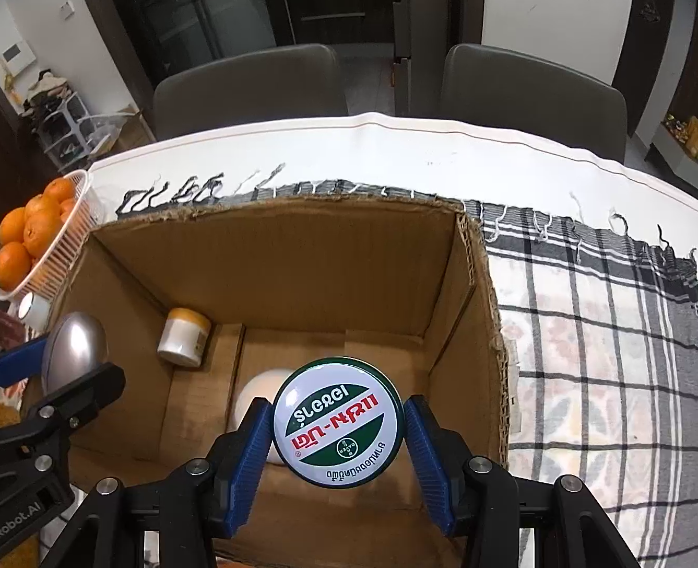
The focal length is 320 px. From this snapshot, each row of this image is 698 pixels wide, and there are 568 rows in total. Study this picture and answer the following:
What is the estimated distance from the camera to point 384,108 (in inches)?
70.09

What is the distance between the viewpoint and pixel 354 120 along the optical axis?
44.5cm

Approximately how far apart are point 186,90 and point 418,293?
0.555m

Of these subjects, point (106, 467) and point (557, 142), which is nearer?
point (106, 467)

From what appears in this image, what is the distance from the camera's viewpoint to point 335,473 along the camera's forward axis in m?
0.096

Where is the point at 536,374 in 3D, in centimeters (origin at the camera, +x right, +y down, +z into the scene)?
(16.2, 7.2, 23.3)

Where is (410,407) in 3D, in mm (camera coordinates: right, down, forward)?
(22, 42, 104)

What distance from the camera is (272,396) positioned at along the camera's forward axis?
203 mm

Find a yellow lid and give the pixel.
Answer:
(189, 316)

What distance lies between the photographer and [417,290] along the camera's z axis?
0.639ft

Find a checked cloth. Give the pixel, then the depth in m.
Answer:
(609,338), 0.240 m

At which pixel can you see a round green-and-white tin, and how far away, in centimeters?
(339, 421), 10.2 centimeters

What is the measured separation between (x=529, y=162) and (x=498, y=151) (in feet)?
0.152

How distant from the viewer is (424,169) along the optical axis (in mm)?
372

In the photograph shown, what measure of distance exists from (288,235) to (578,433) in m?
0.274

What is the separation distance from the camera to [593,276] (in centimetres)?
27.7

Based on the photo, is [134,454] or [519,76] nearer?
[134,454]

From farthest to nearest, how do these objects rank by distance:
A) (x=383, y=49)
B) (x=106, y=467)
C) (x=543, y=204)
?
1. (x=383, y=49)
2. (x=543, y=204)
3. (x=106, y=467)

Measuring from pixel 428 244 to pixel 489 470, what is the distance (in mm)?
113

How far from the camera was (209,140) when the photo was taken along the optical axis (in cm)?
47.2
